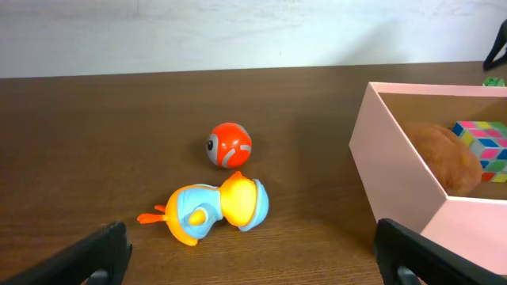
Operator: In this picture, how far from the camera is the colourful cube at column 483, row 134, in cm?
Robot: Approx. 31.0 centimetres.
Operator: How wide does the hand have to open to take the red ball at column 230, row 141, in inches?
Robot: Approx. 2.1 inches.
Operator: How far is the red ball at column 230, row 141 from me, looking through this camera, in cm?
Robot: Approx. 31.1 centimetres.
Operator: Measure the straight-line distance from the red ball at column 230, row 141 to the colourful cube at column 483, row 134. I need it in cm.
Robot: Approx. 30.9 centimetres.
